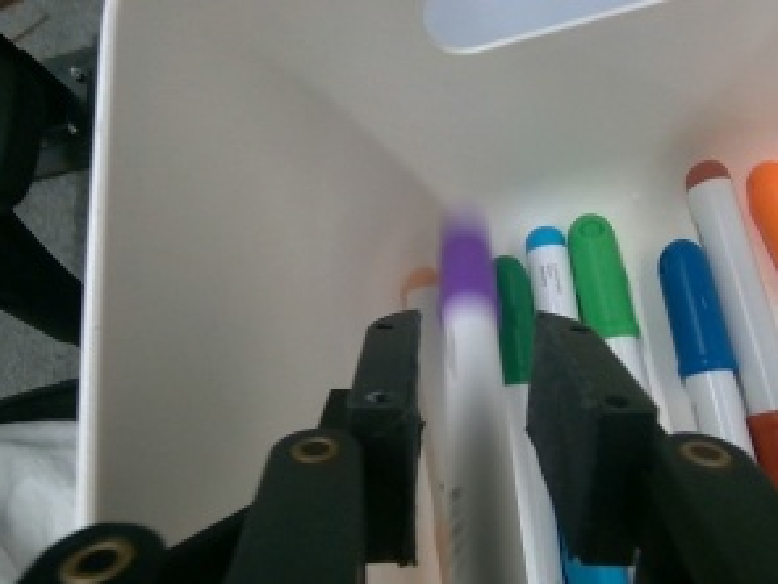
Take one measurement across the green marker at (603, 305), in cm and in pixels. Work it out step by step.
True span ≈ 1.6 cm
Endpoints: (583, 310), (629, 299)
Apparent span = √((629 − 583)² + (310 − 299)²) = 47 px
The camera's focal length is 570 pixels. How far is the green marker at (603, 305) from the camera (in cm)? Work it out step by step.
Depth = focal length × true span ÷ apparent span = 570 × 1.6 ÷ 47 = 19.4 cm
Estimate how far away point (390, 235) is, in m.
0.187
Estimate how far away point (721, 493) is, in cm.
6.2
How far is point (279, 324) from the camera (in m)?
0.118
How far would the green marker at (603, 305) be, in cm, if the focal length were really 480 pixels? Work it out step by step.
Depth = focal length × true span ÷ apparent span = 480 × 1.6 ÷ 47 = 16.3 cm
